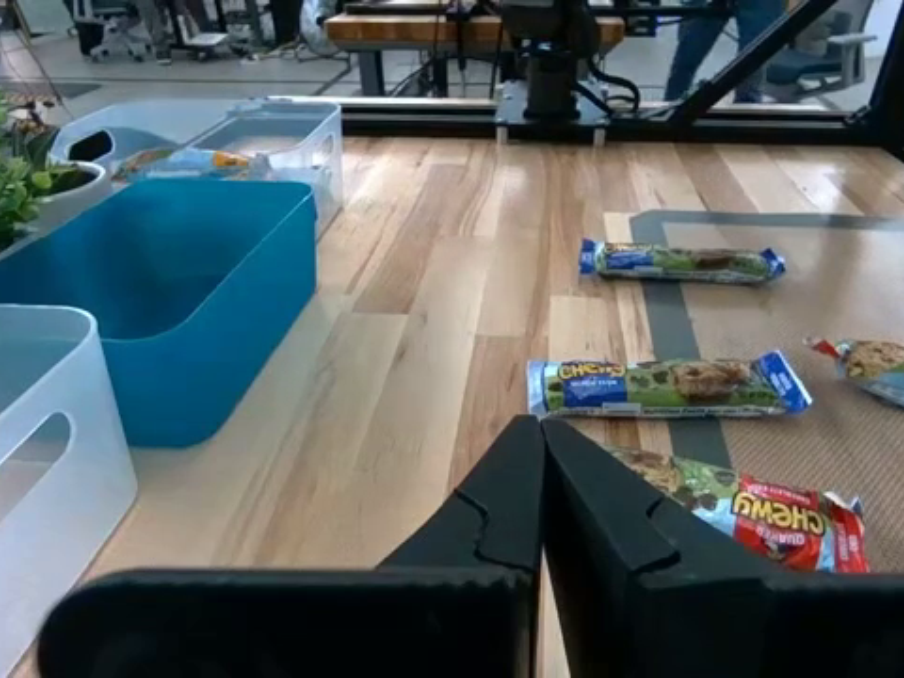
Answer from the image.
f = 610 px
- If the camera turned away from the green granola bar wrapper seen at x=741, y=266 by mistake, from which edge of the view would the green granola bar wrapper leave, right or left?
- Right.
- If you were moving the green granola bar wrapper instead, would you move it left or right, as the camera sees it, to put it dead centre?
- Left.
